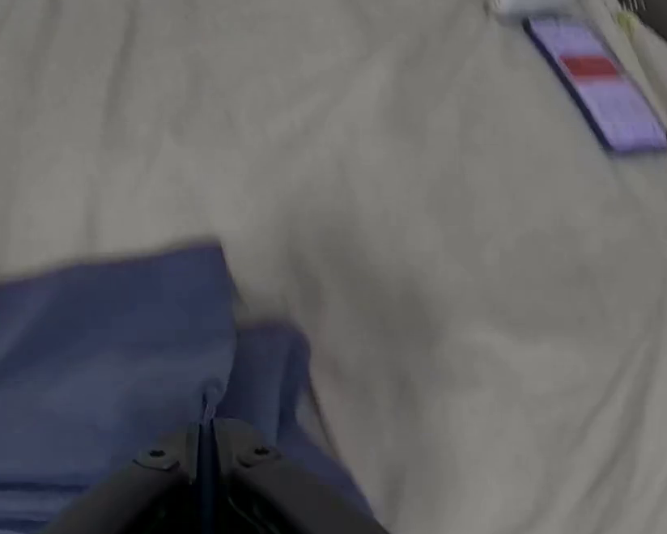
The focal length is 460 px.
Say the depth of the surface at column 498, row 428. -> It's roughly 21.3 centimetres from the lens.
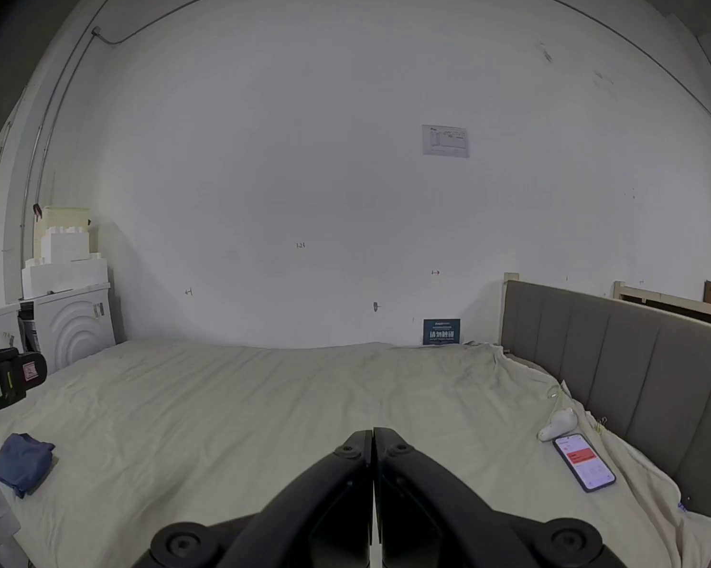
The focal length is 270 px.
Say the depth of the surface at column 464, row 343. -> It's roughly 113.7 centimetres from the lens.
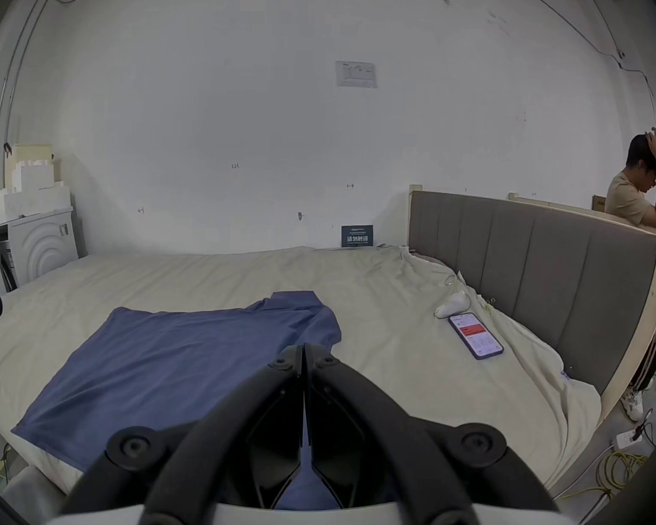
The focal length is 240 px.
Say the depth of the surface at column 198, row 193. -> It's roughly 114.9 centimetres from the lens.
